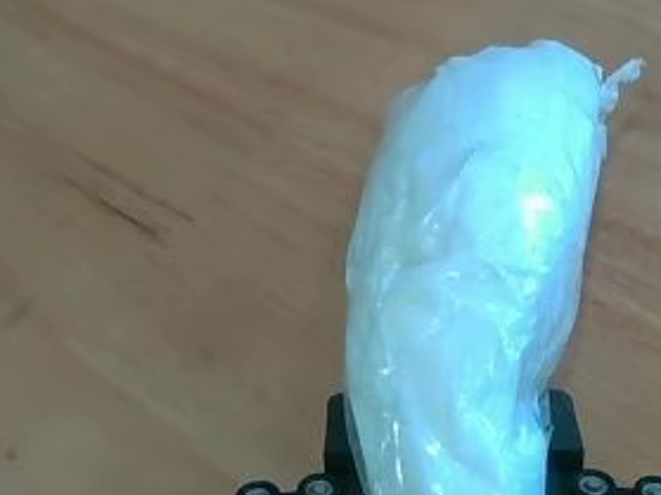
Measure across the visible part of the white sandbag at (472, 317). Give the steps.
Physical span ≈ 3.9 cm
Edges: (350, 294), (566, 336)
Span in the image = √((566 − 350)² + (336 − 294)²) = 220 px
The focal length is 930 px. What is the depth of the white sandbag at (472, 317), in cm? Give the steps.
Distance from the camera = focal length × physical span ÷ span in the image = 930 × 3.9 ÷ 220 = 16.5 cm
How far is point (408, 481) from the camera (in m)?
0.143
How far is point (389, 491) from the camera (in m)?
0.144
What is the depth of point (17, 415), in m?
0.218
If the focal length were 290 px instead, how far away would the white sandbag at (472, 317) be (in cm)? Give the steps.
Distance from the camera = focal length × physical span ÷ span in the image = 290 × 3.9 ÷ 220 = 5.1 cm
